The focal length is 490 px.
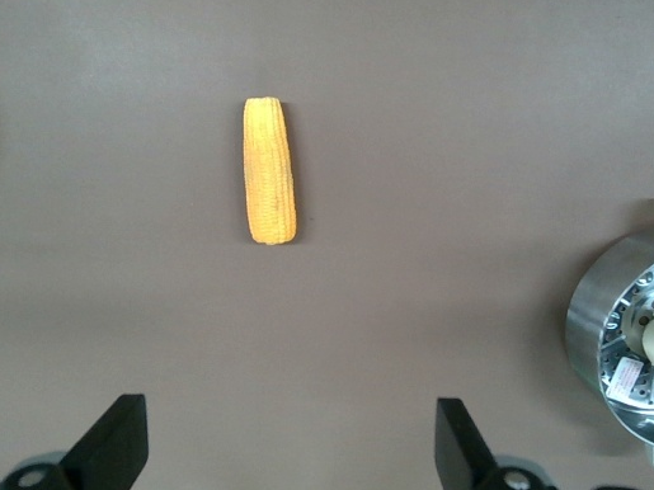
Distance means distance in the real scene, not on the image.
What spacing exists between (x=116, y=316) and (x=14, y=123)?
247mm

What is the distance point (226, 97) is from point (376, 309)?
0.295 metres

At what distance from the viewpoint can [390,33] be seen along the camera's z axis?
51.2 centimetres

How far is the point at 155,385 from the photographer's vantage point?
2.004 ft

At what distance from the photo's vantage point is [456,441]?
0.403 feet

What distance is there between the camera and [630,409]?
60.0 cm

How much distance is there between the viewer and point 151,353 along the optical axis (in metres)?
0.601

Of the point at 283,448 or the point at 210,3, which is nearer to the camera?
the point at 210,3

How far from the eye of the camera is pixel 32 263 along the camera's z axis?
1.899 ft

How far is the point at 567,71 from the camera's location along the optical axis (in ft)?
1.697

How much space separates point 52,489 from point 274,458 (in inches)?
22.40

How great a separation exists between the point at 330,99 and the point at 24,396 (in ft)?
1.724

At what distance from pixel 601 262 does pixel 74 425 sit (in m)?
0.668

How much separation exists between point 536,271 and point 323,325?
257mm

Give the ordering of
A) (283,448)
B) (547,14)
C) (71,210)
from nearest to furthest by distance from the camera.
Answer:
(547,14)
(71,210)
(283,448)

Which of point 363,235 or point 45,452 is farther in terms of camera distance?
point 45,452

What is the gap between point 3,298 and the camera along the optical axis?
23.21 inches

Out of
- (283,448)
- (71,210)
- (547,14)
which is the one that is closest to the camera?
(547,14)

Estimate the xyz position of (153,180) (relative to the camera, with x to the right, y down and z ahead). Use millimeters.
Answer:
(-197, -73, 554)

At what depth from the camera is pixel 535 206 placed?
1.807ft

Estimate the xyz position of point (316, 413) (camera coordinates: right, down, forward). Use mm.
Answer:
(-12, 208, 615)

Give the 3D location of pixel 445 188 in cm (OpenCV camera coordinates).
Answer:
(13.2, -6.3, 54.8)

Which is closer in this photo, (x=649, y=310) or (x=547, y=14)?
(x=547, y=14)
